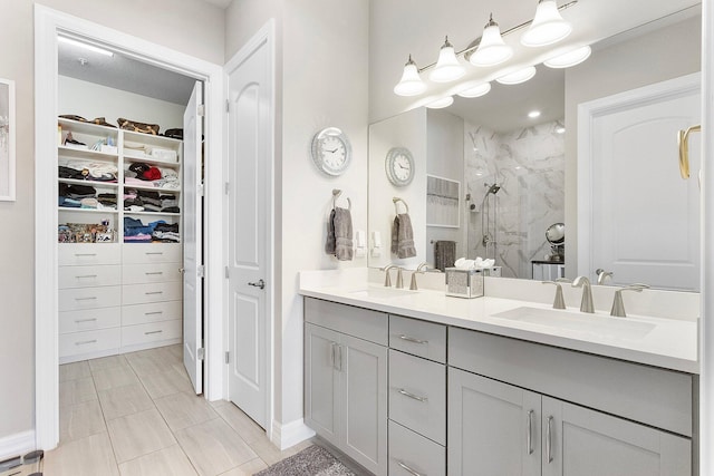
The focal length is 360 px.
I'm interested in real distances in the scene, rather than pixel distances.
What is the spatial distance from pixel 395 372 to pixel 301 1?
2065 mm

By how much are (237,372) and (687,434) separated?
2291 mm

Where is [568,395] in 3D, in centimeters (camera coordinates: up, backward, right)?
(-46, -103, 61)

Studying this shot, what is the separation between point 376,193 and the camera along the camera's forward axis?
92.3 inches

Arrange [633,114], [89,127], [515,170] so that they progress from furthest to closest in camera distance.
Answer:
[89,127], [515,170], [633,114]

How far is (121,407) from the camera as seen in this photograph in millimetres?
2428

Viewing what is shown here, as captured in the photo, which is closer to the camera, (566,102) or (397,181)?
(566,102)

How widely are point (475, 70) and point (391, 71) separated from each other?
0.62 m

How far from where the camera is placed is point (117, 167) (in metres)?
3.63

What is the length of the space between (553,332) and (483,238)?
0.88 m

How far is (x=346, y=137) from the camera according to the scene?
7.45 feet

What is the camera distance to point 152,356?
3465mm

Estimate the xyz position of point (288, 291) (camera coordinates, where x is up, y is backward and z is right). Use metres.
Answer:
(-0.30, -2.00, -0.39)

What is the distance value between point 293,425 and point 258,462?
0.82 feet

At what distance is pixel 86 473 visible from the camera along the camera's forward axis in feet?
5.74

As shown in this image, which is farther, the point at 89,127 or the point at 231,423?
the point at 89,127

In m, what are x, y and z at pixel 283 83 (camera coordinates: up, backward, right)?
(0.86, -1.98, -0.41)

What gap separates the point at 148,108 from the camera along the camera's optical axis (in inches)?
158

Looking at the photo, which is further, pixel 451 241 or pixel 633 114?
pixel 451 241

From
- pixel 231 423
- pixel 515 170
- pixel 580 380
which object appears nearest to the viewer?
pixel 580 380

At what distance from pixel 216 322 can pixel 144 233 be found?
185 cm

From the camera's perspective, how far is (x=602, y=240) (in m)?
1.44

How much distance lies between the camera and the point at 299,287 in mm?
2033
